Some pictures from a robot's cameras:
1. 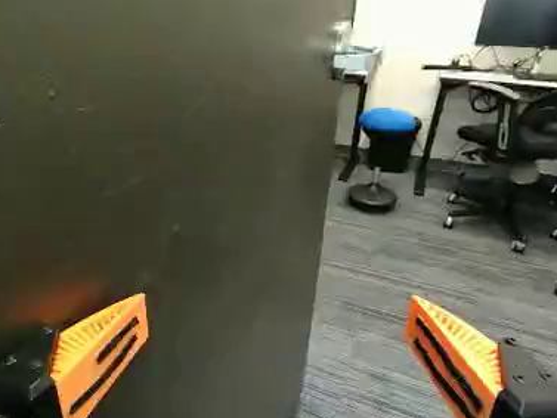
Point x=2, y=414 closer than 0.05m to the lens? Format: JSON {"estimate": false}
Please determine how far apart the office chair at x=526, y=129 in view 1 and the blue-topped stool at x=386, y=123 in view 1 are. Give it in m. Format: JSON {"estimate_m": 0.67}
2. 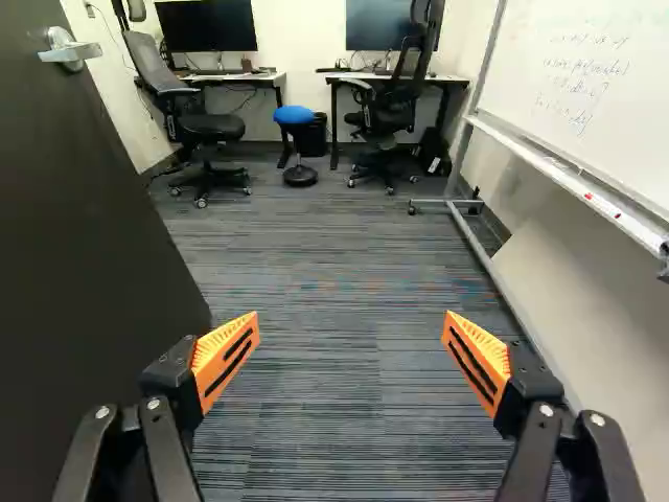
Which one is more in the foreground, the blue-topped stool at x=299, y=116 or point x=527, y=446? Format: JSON {"estimate": "point x=527, y=446"}
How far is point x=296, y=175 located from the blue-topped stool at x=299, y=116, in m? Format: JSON {"estimate_m": 0.50}
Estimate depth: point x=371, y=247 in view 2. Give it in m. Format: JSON {"estimate_m": 1.62}
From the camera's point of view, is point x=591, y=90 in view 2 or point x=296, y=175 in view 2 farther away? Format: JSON {"estimate": "point x=296, y=175 in view 2"}
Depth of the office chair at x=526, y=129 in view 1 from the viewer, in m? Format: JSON {"estimate_m": 1.82}
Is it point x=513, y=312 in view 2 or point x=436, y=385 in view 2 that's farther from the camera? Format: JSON {"estimate": "point x=513, y=312 in view 2"}
